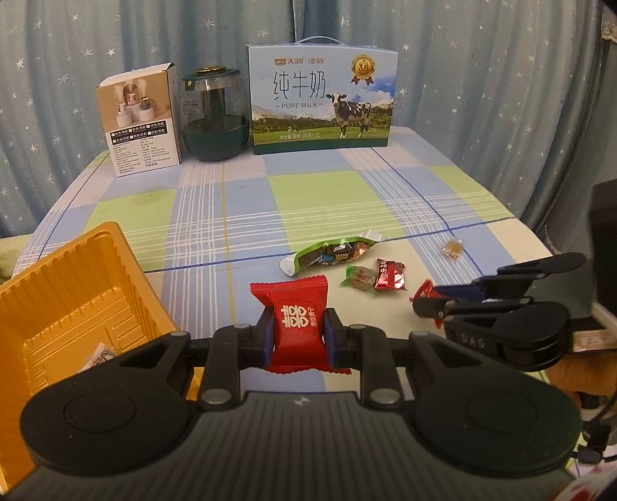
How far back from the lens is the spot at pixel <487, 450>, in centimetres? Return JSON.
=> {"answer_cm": 3.6}
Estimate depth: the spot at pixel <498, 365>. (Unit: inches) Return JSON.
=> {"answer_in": 2.4}
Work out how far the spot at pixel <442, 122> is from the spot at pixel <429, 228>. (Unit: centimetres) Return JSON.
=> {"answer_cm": 58.5}
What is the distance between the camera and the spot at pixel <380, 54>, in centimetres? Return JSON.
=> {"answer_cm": 42.8}
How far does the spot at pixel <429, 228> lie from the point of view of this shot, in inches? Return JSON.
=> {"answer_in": 14.4}
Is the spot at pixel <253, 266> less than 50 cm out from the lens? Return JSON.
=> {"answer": true}
